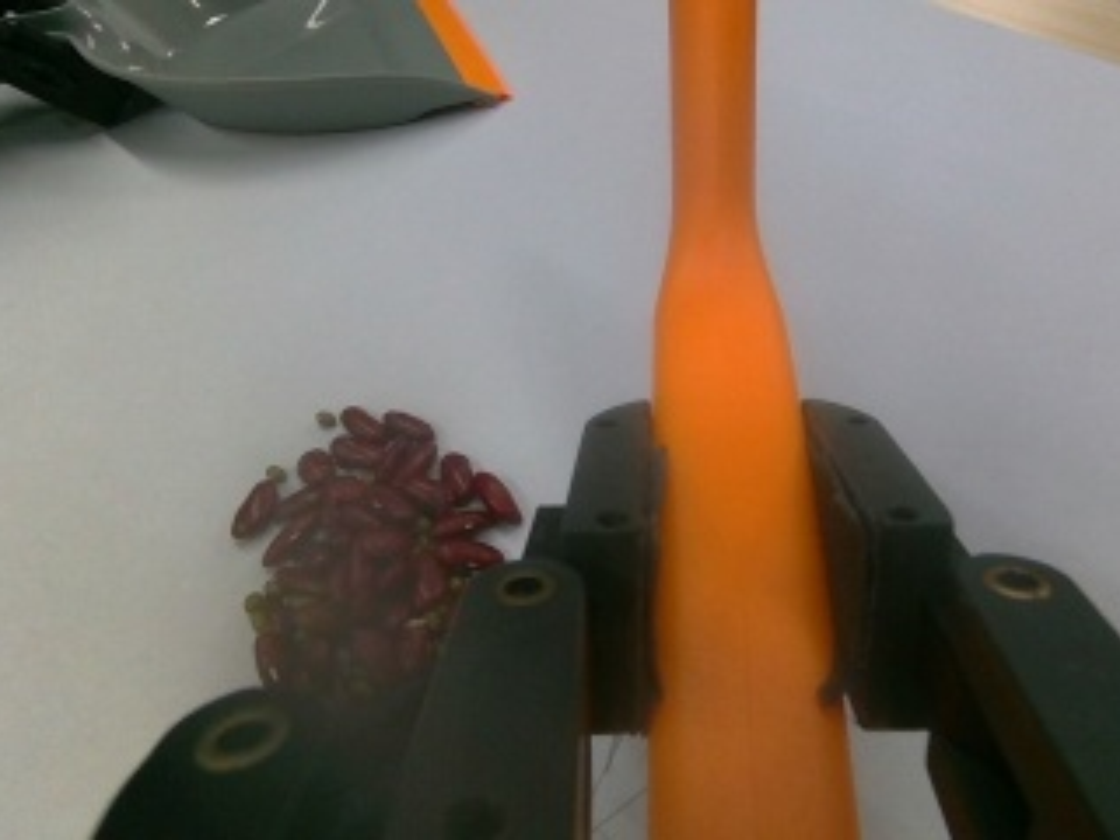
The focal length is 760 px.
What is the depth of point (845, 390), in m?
0.20
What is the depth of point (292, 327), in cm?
23.2
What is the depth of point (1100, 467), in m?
0.18
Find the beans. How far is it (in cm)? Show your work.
Location: (362, 540)
Opposite edges: (264, 676), (436, 446)
Size in the image = √((436 - 264)² + (676 - 446)²) = 287 px
True size ≈ 6.5 cm
Distance from the camera = focal length · true size / size in the image = 760 · 6.5 / 287 = 17.2 cm
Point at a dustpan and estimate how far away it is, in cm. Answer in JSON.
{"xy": [274, 54], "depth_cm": 33.7}
